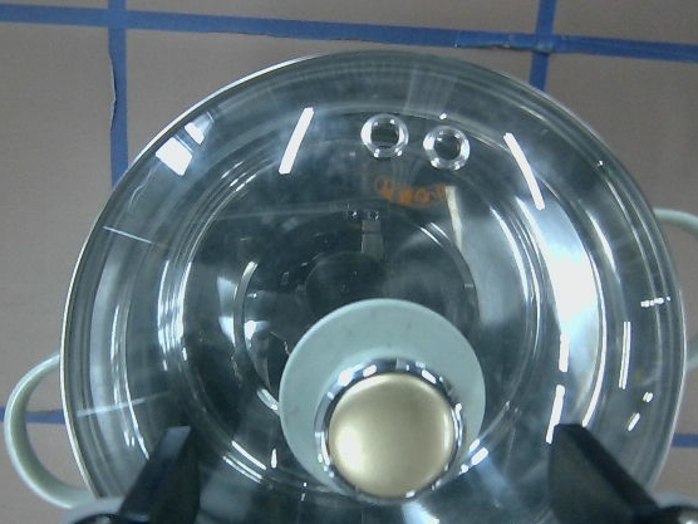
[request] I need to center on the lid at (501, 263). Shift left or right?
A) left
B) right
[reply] B
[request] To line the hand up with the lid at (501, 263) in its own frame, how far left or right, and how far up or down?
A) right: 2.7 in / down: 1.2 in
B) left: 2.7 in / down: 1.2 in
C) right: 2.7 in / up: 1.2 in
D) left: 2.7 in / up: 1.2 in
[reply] C
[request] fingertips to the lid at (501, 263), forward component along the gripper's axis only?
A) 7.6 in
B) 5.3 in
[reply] B
